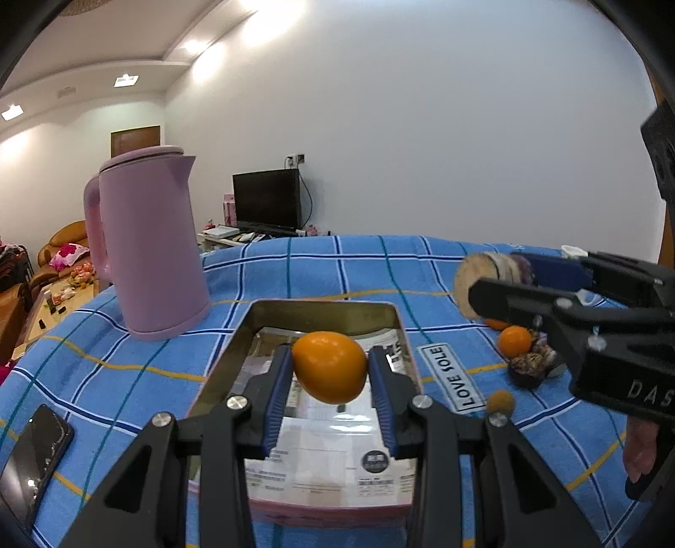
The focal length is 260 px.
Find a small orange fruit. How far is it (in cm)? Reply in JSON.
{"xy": [331, 366], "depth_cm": 11.1}
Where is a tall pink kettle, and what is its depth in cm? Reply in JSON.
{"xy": [139, 221], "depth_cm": 21.5}
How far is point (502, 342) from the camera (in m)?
0.235
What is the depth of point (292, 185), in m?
1.677
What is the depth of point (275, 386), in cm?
8.8
